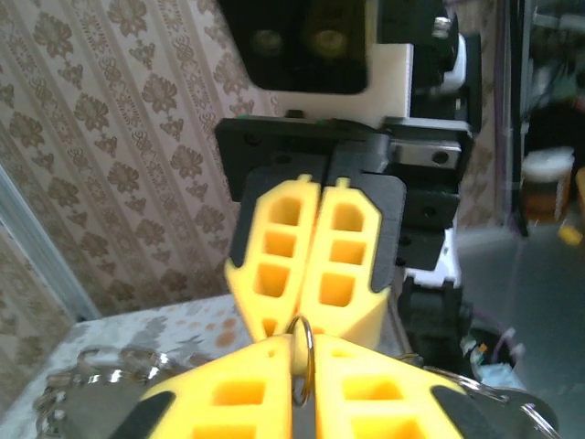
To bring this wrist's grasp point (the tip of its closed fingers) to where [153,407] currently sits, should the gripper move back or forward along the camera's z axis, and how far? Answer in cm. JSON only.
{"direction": "back", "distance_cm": 3.3}

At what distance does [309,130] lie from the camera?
0.14m

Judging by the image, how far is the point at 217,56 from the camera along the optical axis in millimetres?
625

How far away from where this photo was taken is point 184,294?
87.7cm

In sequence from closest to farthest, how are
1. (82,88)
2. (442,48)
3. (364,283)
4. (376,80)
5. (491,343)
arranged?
(364,283) < (376,80) < (442,48) < (491,343) < (82,88)

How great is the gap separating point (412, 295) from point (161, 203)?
550 mm

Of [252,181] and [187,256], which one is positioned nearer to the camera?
[252,181]

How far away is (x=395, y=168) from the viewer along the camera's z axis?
14.7cm

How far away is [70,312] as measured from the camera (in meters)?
0.86

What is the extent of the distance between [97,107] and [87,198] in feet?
0.66

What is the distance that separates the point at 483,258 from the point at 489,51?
0.38 m

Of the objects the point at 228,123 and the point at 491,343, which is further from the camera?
the point at 491,343

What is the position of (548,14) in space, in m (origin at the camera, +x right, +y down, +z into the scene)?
(0.381, -0.310, 0.532)

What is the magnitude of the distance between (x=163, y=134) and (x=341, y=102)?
0.62 metres

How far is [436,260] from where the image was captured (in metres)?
0.16

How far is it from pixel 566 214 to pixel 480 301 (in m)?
0.30

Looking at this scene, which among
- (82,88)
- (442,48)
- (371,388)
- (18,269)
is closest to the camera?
(371,388)

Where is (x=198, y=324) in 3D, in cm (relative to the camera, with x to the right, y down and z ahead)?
(-19.8, 21.3, 72.5)

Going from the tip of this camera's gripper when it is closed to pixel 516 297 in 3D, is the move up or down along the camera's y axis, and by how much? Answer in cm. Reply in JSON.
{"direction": "down", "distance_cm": 9.4}

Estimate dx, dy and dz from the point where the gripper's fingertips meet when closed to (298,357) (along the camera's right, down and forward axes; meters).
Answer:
(-0.001, 0.002, 0.000)

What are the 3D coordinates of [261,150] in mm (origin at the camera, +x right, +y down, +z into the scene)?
(-14, -28, 143)

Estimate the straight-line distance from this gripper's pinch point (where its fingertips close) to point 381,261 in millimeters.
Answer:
35

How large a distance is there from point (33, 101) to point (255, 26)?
75.5 cm

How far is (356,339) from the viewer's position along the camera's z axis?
0.344 feet

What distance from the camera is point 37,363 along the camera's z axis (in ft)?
2.47

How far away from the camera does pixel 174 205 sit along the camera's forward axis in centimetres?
76.1

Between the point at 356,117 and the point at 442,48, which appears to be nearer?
the point at 356,117
